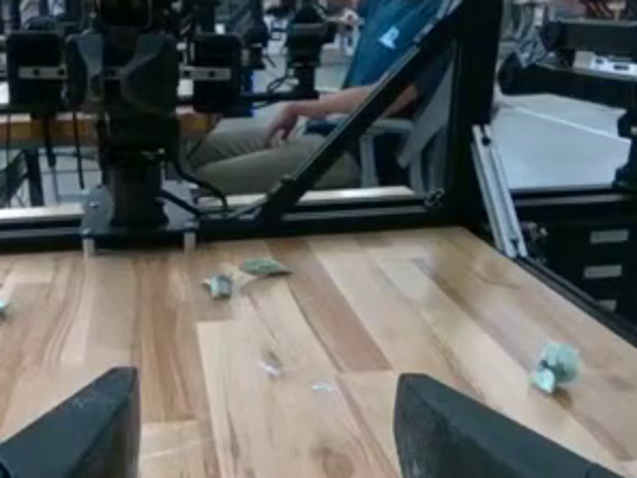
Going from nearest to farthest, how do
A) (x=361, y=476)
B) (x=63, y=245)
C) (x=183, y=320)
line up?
(x=361, y=476) → (x=183, y=320) → (x=63, y=245)

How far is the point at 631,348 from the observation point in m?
0.554

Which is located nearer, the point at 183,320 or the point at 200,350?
the point at 200,350

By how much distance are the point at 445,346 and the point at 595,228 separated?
0.413m

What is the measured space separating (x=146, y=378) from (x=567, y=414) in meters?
0.280

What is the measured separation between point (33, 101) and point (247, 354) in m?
0.276

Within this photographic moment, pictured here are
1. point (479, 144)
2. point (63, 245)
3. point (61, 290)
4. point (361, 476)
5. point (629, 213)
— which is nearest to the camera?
point (361, 476)

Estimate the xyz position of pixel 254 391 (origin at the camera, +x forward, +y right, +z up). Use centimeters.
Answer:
(47.1, -4.5, -10.5)

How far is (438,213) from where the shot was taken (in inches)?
32.79

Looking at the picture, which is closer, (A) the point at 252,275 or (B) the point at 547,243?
(A) the point at 252,275

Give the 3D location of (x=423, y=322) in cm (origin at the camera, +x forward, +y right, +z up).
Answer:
(58.4, 8.4, -6.9)

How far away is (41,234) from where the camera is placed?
73.4 centimetres

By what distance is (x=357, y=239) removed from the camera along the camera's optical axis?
31.14 inches

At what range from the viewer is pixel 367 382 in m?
0.488

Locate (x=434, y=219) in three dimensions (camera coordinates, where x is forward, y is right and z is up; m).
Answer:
(0.833, 0.129, 0.021)

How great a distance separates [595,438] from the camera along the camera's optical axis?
1.434ft

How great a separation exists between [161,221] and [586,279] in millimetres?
518

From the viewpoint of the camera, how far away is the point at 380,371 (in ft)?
1.648

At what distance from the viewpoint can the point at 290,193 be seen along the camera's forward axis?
2.571ft

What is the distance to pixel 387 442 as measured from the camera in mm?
423

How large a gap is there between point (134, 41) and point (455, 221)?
43.5 cm

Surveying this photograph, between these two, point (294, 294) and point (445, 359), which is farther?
point (294, 294)

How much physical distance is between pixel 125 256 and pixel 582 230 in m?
0.536
